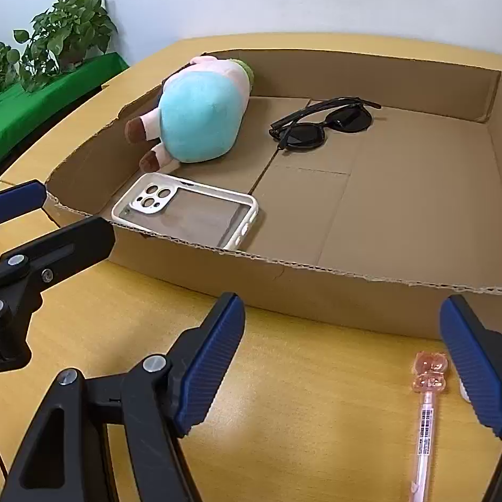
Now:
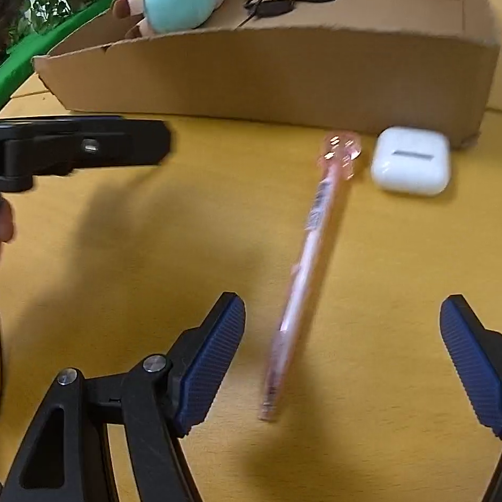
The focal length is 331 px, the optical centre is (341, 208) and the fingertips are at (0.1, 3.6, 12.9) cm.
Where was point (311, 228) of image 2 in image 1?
[422, 453]
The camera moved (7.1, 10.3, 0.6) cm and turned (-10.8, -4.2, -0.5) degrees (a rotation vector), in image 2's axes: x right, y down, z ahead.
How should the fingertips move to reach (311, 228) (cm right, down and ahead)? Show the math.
Same point in image 1: (422, 453)
Lens distortion: too large to triangulate
Depth ~ 16.2 cm
Right of the camera = (x - centre x) * depth / focal length = (311 - 341) * 16.2 / 331 = -1.5 cm
Down from the camera = (y - centre y) * depth / focal length = (228 - 208) * 16.2 / 331 = 1.0 cm
From the fingertips = (right, down, depth) - fingertips = (-1.5, 1.0, 16.2) - (0.1, 3.6, 12.9) = (-1.6, -2.6, 3.3) cm
Is that point where the fingertips would close? no
